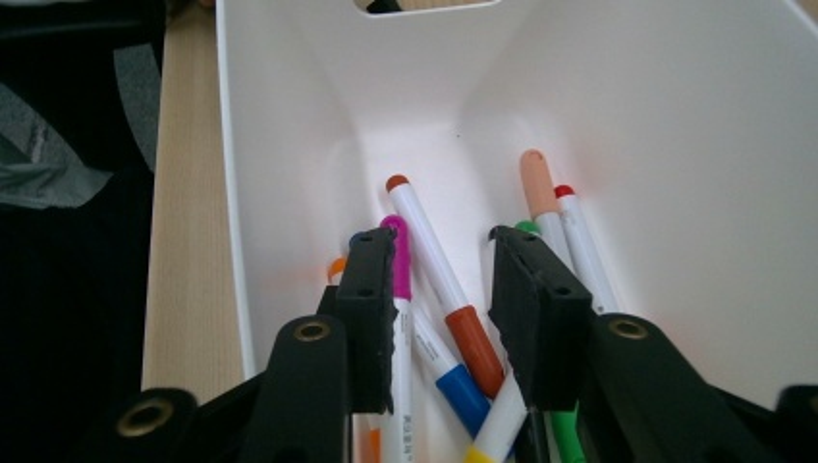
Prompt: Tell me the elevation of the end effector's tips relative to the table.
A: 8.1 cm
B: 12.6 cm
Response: B

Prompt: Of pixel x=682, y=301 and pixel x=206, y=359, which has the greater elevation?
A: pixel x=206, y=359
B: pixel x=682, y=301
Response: B

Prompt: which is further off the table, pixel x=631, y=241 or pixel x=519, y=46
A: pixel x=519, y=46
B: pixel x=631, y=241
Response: A

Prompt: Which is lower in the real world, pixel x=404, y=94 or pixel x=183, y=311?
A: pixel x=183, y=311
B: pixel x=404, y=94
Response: A

